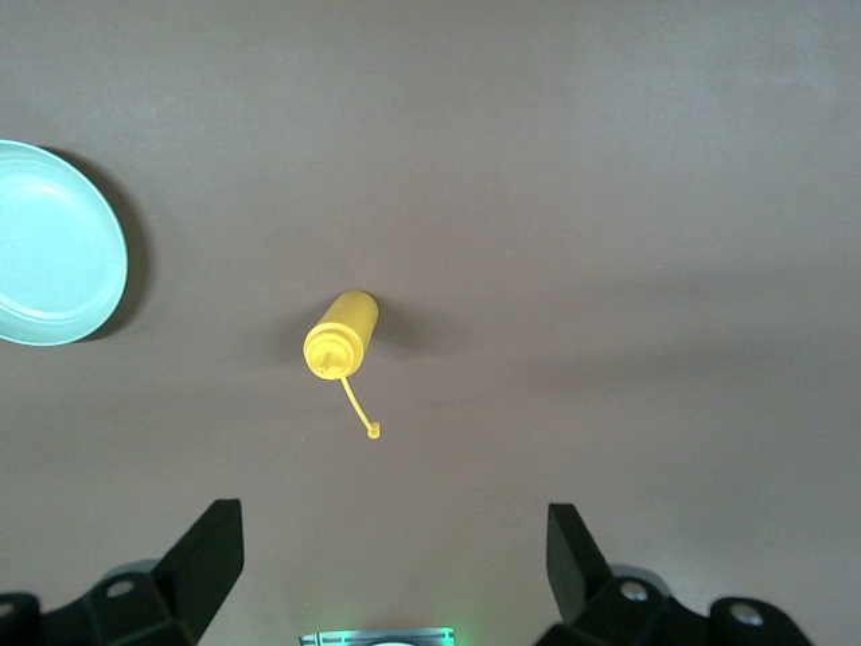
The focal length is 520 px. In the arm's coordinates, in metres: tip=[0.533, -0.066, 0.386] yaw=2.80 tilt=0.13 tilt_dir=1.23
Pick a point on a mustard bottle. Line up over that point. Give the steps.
Mustard bottle: pixel (338, 335)
Where the gripper would land: (419, 290)
Gap right in the image ≈ -0.061 m
Gap up in the image ≈ -0.009 m
Image right, in the arm's axes = (cos(yaw), sin(yaw)) = (cos(2.80), sin(2.80)) = (-0.942, 0.335)
Image up, in the arm's axes = (-sin(yaw), cos(yaw)) = (-0.335, -0.942)
Move = gap right * image right + gap up * image up = -0.061 * (-0.942, 0.335) + (-0.009) * (-0.335, -0.942) = (0.060, -0.012) m
New position = tip + move = (0.533, -0.066) + (0.060, -0.012) = (0.593, -0.078) m
Distance to move = sqrt(0.060^2 + (-0.012)^2) = 0.061 m
Lined up before the move (within 0.02 m)? 0.061 >= 0.02, so no
